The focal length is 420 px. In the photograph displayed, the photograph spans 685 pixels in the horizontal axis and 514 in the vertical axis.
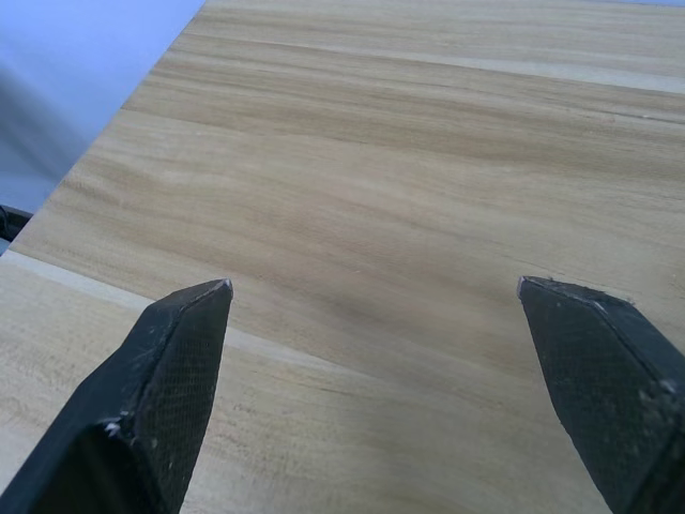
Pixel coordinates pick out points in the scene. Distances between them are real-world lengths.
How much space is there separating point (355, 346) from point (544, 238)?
8.1 cm

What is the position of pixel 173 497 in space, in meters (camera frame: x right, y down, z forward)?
(-0.027, 0.038, 0.066)

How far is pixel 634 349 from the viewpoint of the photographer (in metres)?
0.064

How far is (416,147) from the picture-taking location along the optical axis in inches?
7.44

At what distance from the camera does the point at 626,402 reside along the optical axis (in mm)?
64

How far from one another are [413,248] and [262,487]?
9.6cm

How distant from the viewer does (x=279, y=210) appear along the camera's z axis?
179 mm

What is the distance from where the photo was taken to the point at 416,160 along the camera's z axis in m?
0.185

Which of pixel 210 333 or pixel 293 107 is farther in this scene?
pixel 293 107

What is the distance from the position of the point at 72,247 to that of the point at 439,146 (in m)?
0.169

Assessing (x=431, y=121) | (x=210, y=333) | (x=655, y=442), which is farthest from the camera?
(x=431, y=121)

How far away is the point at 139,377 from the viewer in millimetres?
61

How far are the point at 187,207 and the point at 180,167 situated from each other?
27 mm

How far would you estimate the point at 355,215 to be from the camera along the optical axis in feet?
0.571

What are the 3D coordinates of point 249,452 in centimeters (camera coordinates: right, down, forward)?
(-2.9, 6.2, 13.3)

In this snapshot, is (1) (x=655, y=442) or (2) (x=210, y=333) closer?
(1) (x=655, y=442)

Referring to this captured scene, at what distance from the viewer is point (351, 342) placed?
14.8 cm

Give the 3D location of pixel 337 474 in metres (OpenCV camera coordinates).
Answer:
(-0.001, 0.066, 0.127)

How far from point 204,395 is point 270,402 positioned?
63mm

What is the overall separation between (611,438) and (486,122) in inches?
6.08

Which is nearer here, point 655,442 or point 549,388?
point 655,442

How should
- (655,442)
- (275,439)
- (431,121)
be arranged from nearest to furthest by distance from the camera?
(655,442) → (275,439) → (431,121)

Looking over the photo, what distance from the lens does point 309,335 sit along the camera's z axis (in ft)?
0.494
